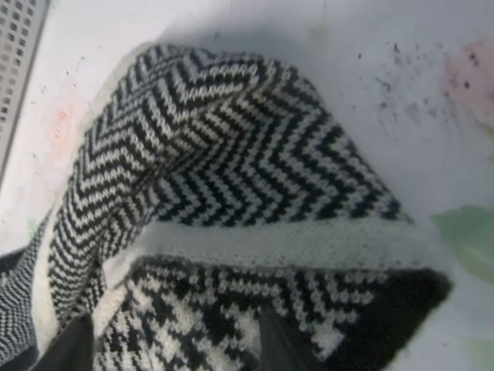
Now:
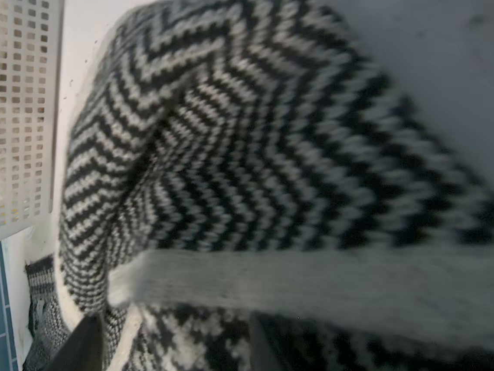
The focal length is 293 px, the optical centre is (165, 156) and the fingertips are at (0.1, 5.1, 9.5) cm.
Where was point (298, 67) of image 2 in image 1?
[287, 112]
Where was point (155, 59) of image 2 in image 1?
[192, 88]
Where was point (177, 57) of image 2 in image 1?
[209, 90]
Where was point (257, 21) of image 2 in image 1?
[266, 78]
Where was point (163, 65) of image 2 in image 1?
[198, 94]
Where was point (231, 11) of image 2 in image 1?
[251, 68]
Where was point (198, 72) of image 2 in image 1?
[214, 104]
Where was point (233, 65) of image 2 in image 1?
[238, 104]
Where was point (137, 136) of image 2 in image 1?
[163, 143]
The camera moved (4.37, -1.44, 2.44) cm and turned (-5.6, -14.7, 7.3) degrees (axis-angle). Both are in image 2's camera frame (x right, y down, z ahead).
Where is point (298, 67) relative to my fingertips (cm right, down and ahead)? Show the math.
In image 1: (287, 112)
Lens distortion: small
Without the rotation = (287, 112) rotated by (5.6, 14.7, -7.3) degrees = (382, 49)
Disparity in x = 382 − 298 = 84 px
Pixels from centre = 382 − 165 = 217 px
Depth = (focal length × move right − pixels from centre × move ahead) / disparity = (293 × 4.37 − 217 × 2.44) / 84 = (1280.41 − 529.48) / 84 = 750.93 / 84 = 8.9 cm
Right of the camera ≈ 4.1 cm
Down from the camera ≈ -2.5 cm
Offset = (right, down, depth) − fingertips = (4.1, -2.5, 8.9) − (0.1, 5.1, 9.5) = (4.0, -7.6, -0.6) cm
Between the fingers? no
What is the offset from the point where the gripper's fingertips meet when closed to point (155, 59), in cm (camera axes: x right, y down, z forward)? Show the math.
In image 1: (192, 88)
Lens distortion: small
Without the rotation = (192, 88) rotated by (5.6, 14.7, -7.3) degrees = (261, 44)
Disparity in x = 261 − 155 = 106 px
Pixels from centre = 261 − 165 = 96 px
Depth = (focal length × move right − pixels from centre × move ahead) / disparity = (293 × 4.37 − 96 × 2.44) / 106 = (1280.41 − 234.24) / 106 = 1046.17 / 106 = 9.9 cm
Right of the camera ≈ -0.3 cm
Down from the camera ≈ -3.1 cm
Offset = (right, down, depth) − fingertips = (-0.3, -3.1, 9.9) − (0.1, 5.1, 9.5) = (-0.4, -8.2, 0.4) cm
Between the fingers? no
